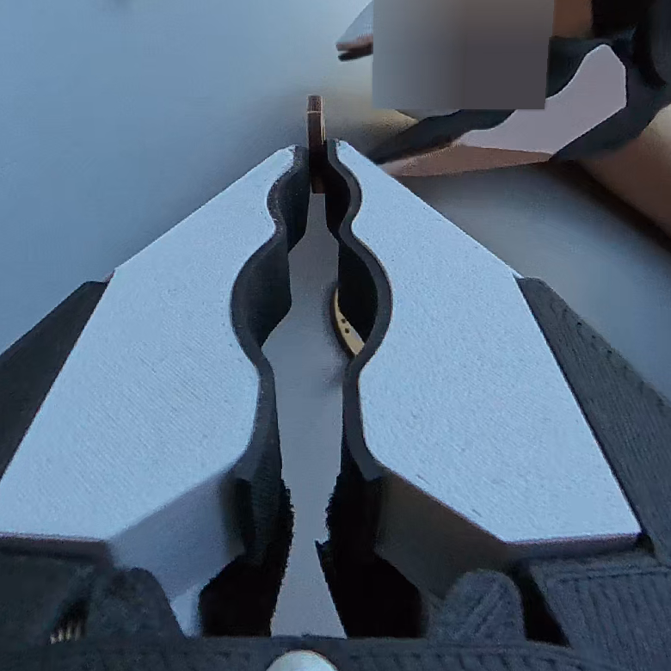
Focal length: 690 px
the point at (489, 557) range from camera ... 7 centimetres
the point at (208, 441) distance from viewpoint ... 8 centimetres
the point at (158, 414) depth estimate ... 8 centimetres
